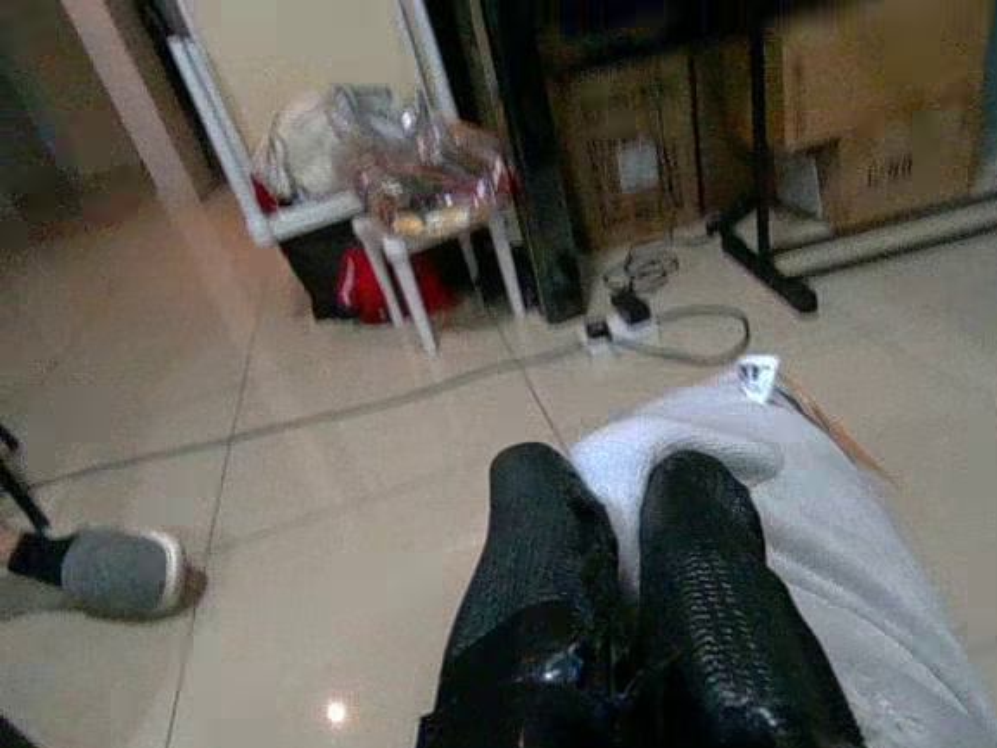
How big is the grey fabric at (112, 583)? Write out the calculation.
True size ≈ 10.9 cm
Edge pixels: (106, 614), (122, 533)
Apparent size = √((122 − 106)² + (614 − 533)²) = 83 px
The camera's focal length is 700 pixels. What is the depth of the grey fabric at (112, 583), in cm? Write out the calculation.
Depth = focal length × true size / apparent size = 700 × 10.9 / 83 = 91.9 cm
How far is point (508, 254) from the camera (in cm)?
136.8
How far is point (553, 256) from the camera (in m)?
1.325
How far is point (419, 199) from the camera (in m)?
1.243
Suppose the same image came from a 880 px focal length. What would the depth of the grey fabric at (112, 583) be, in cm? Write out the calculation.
Depth = focal length × true size / apparent size = 880 × 10.9 / 83 = 115.6 cm
